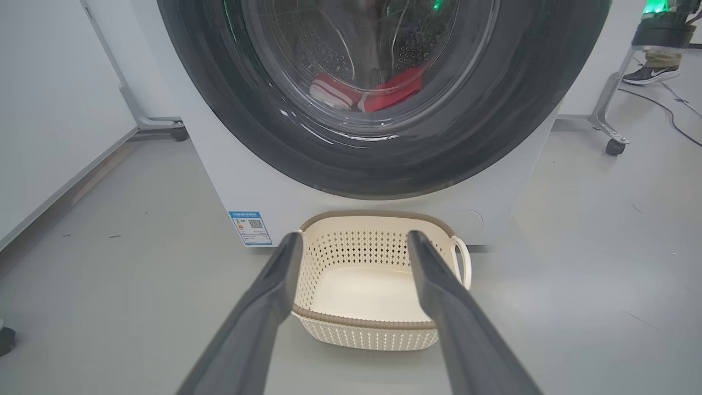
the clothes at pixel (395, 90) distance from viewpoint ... 16.8 in
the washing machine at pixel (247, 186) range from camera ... 20.2 in
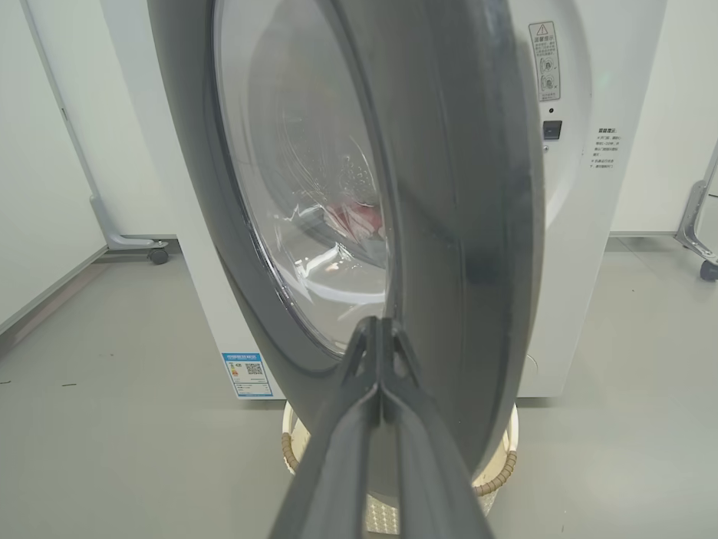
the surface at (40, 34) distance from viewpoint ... 38.3 in
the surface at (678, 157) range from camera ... 38.9 in
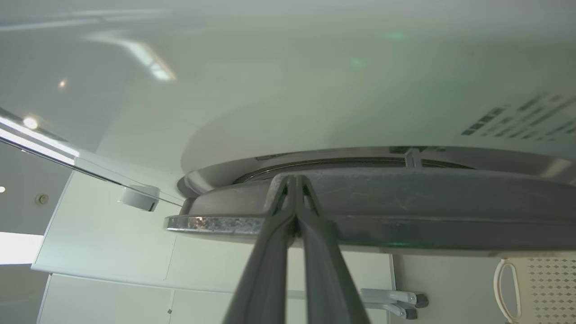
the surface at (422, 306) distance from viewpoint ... 31.4 in
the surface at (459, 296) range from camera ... 25.9 in
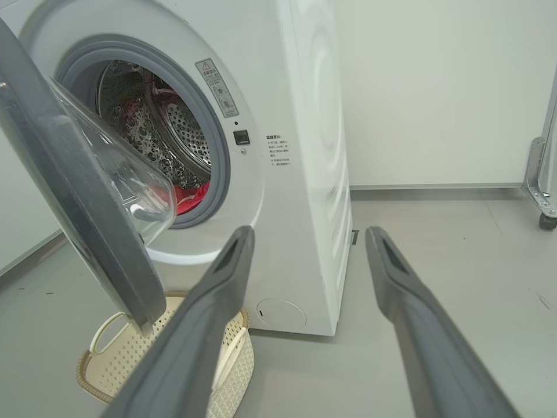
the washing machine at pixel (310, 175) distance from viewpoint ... 17.8 in
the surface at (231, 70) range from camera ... 15.5 in
